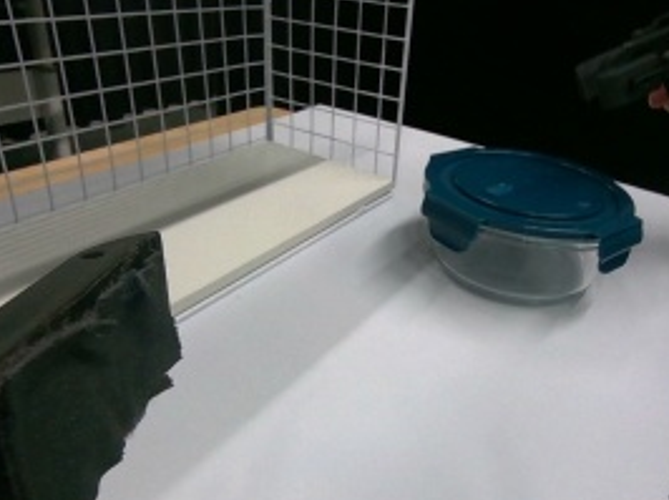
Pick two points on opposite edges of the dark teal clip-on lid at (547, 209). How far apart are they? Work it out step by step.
Actual span ~ 14.0 cm
Endpoints: (425, 191), (639, 223)
Apparent span = sqrt((639 - 425)**2 + (223 - 191)**2) = 216 px
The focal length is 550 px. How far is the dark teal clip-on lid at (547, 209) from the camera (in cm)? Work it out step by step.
Distance from the camera = focal length * actual span / apparent span = 550 * 14.0 / 216 = 35.6 cm
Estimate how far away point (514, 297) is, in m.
0.38
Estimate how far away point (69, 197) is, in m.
0.42
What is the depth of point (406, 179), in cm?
54.5
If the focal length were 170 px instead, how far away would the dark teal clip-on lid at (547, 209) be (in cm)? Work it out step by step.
Distance from the camera = focal length * actual span / apparent span = 170 * 14.0 / 216 = 11.0 cm
